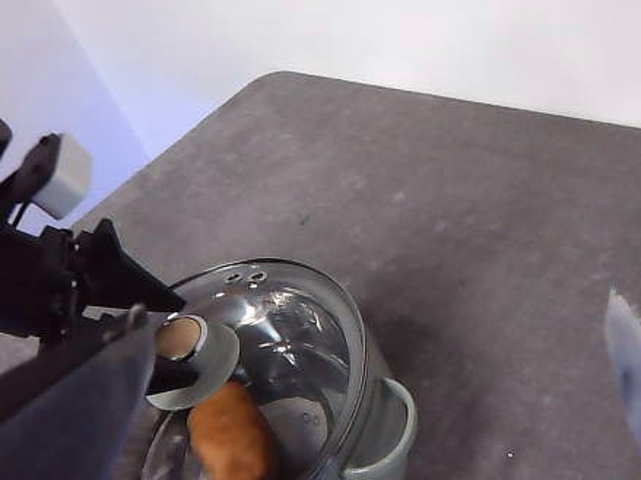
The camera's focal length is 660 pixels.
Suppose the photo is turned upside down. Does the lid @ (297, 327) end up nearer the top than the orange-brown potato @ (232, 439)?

no

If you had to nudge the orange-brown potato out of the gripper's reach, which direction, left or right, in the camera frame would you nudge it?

left

